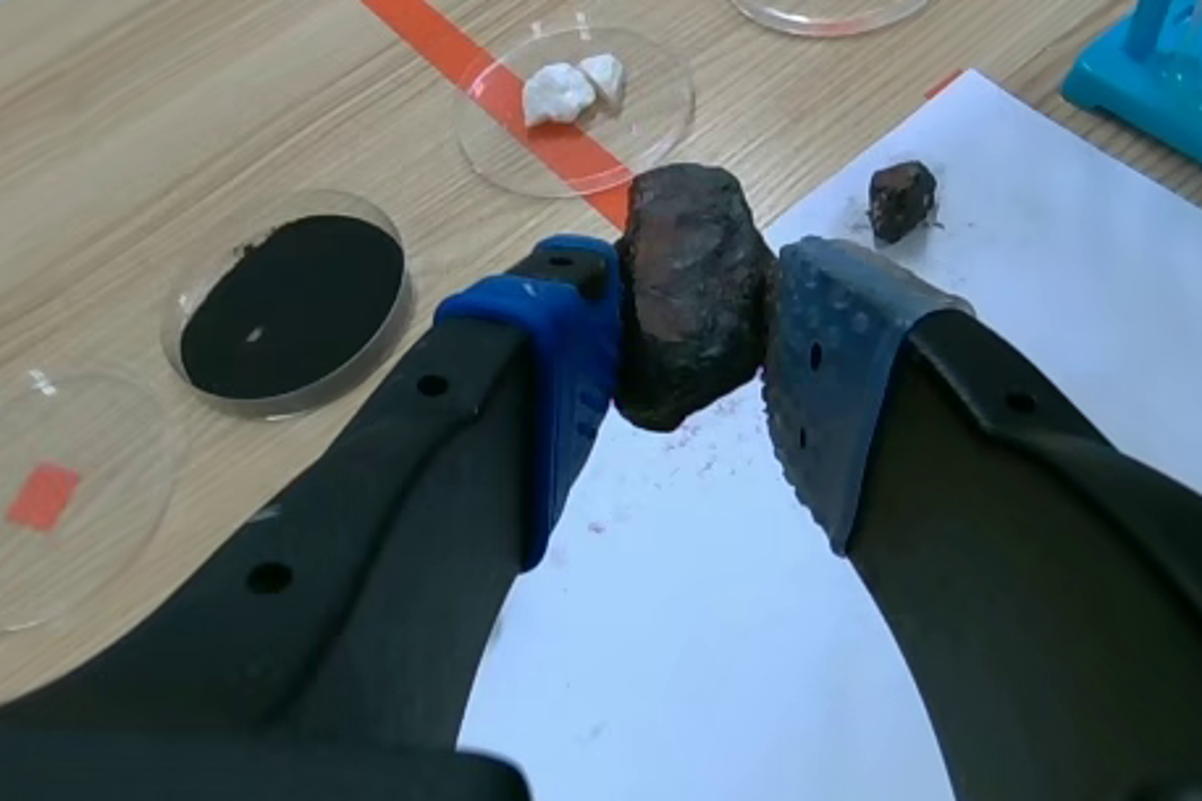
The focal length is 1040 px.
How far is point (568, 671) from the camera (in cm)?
26.0
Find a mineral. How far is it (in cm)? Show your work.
Location: (688, 284)
Opposite edges: (692, 414), (697, 164)
Span in the image = sqrt((697 - 692)**2 + (414 - 164)**2) = 250 px
Physical span ~ 3.4 cm
Depth = focal length * physical span / span in the image = 1040 * 3.4 / 250 = 14.1 cm
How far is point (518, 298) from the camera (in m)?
0.117
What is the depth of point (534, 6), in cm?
41.9
